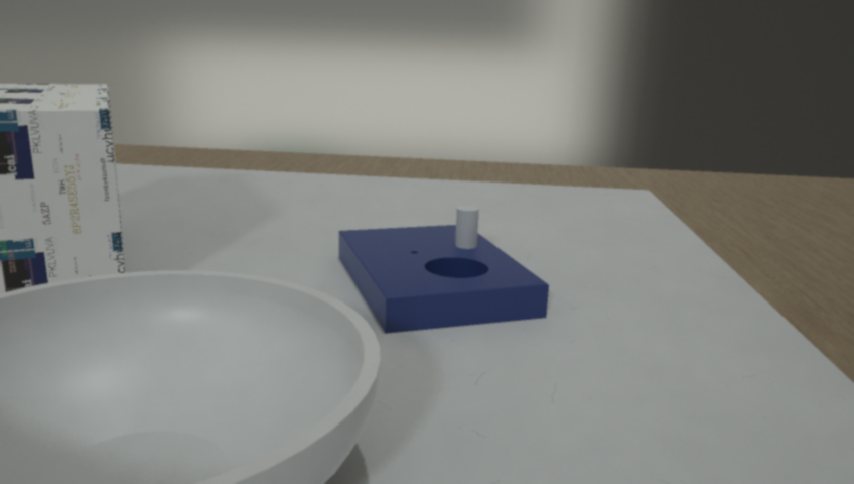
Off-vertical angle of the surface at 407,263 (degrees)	90°
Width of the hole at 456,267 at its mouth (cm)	3 cm
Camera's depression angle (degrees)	17°
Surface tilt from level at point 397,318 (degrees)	90°
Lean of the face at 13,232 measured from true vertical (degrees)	0°
